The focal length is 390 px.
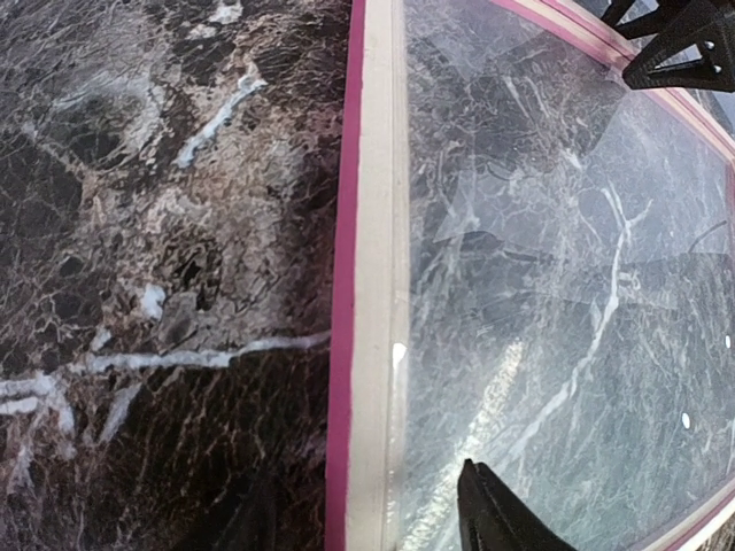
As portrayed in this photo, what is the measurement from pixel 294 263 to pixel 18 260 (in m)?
0.08

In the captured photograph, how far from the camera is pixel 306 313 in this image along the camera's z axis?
0.360 feet

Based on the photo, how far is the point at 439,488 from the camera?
0.368 ft

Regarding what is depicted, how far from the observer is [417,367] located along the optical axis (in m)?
0.12

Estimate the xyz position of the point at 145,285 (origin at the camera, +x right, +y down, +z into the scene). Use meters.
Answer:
(-0.058, 0.002, 0.096)

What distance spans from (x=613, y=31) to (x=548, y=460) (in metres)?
0.28

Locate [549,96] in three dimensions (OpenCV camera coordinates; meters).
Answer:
(0.097, -0.091, 0.169)

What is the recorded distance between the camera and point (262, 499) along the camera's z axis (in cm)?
8.6

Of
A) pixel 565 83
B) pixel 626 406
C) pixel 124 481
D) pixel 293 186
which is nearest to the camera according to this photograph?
pixel 124 481

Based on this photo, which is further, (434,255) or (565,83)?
(565,83)

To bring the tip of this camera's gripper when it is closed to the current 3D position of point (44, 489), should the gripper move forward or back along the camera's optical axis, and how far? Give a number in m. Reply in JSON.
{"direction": "back", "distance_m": 0.018}

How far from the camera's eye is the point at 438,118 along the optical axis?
0.459 ft

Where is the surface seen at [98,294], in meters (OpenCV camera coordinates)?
(-0.071, 0.005, 0.091)

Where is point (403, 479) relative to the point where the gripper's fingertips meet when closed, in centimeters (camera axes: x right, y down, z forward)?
(1.1, 0.7, 1.6)

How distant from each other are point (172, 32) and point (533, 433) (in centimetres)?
19.6

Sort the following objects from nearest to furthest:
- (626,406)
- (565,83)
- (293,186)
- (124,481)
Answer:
(124,481)
(293,186)
(626,406)
(565,83)

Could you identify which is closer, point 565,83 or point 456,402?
point 456,402

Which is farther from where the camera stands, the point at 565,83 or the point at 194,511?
the point at 565,83

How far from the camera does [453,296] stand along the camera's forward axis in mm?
126

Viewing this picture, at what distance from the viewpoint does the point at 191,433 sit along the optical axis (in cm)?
9.3

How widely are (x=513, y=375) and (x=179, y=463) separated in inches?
4.36

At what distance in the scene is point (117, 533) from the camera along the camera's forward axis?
0.08 meters

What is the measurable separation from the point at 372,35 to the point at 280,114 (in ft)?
0.15

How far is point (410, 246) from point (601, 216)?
0.11 metres

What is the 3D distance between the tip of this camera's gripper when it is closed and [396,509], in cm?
2.4

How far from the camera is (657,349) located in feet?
0.54

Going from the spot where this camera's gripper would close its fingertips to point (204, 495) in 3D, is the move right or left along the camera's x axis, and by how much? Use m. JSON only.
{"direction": "left", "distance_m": 0.044}
